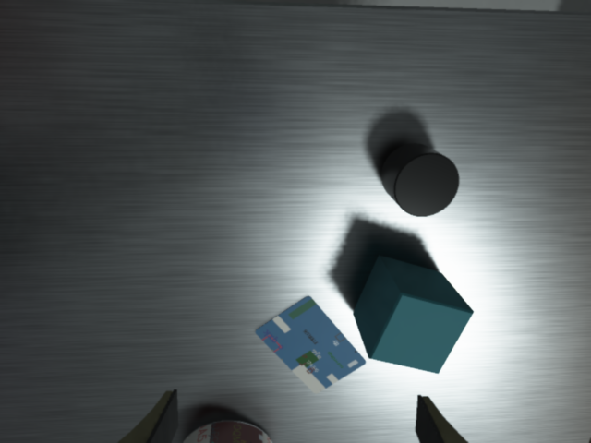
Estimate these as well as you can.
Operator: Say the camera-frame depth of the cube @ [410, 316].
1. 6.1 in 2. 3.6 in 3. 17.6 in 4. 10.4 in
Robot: 4
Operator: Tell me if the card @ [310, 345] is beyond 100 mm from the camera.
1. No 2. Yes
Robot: 2
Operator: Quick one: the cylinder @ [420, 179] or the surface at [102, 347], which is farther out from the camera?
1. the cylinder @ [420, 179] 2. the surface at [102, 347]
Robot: 2
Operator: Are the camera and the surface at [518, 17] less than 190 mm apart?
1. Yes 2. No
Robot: 2
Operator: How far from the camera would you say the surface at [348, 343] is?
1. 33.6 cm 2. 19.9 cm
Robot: 1
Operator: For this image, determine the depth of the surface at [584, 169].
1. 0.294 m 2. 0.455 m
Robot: 1
